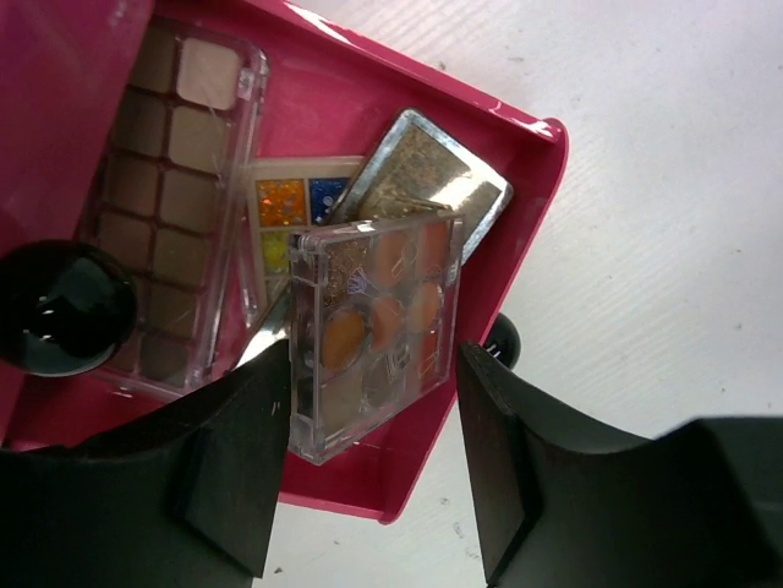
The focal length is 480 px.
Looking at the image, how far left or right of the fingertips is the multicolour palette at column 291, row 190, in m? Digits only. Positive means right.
-0.033

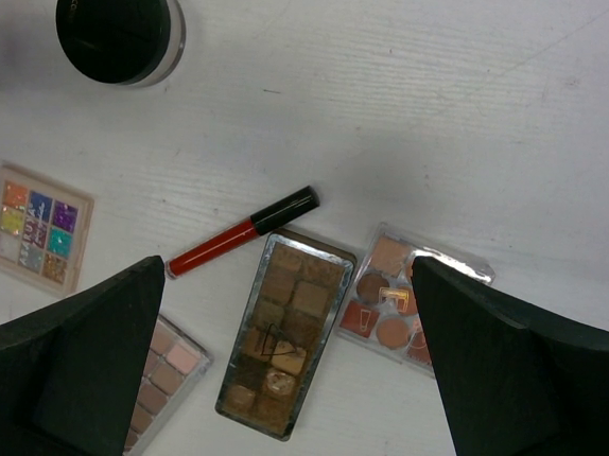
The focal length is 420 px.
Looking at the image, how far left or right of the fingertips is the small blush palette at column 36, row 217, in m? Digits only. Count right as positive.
-0.164

